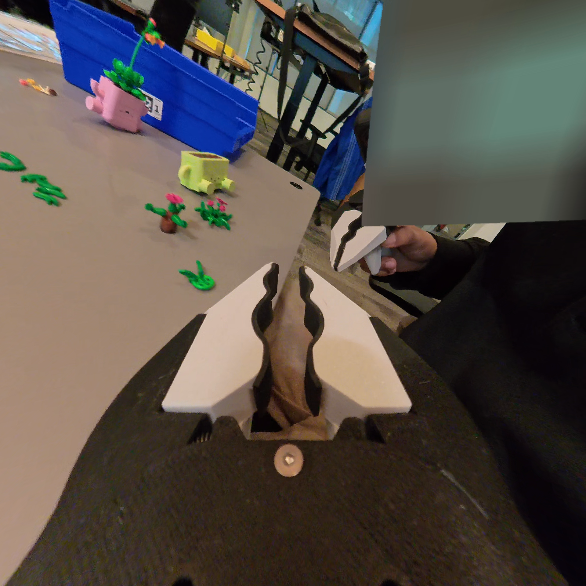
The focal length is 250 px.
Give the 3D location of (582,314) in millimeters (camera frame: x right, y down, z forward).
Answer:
(196, 15, 166)

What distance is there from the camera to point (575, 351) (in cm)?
16.0

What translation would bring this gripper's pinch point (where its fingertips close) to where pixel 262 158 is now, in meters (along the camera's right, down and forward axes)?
(-0.078, -0.329, 0.473)

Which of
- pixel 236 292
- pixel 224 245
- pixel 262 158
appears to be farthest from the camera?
pixel 262 158

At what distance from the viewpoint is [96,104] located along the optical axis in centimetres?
33.1

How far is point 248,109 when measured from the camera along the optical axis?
1.866ft

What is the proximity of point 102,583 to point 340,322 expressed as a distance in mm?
79

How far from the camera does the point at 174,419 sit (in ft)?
0.200

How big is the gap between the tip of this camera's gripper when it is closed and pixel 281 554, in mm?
127

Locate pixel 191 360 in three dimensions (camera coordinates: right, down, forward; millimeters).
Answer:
(-32, 21, 77)

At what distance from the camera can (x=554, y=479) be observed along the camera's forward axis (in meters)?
0.144

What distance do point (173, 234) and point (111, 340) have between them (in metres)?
0.136

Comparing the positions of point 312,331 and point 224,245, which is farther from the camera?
point 224,245

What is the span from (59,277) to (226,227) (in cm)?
17.6

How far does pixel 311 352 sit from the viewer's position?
8.0 centimetres

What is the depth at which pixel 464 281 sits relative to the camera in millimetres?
279

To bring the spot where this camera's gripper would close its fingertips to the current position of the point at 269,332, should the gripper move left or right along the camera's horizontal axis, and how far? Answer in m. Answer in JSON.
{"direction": "left", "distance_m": 0.022}

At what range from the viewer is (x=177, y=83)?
0.390 m

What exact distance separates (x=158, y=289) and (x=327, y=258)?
184.2cm

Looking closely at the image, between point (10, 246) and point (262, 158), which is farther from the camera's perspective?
point (262, 158)

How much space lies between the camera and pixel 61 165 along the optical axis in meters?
0.250

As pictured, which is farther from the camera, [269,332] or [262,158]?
[262,158]

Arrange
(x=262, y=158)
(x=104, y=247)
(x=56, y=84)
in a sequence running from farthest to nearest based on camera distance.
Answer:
1. (x=262, y=158)
2. (x=56, y=84)
3. (x=104, y=247)

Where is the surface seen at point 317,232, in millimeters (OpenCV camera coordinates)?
(227, -561, 2276)

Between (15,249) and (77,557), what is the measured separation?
214 millimetres

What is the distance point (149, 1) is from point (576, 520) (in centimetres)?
741.3

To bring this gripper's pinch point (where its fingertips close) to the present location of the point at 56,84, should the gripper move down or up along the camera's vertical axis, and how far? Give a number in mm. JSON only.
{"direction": "up", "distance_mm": 309}
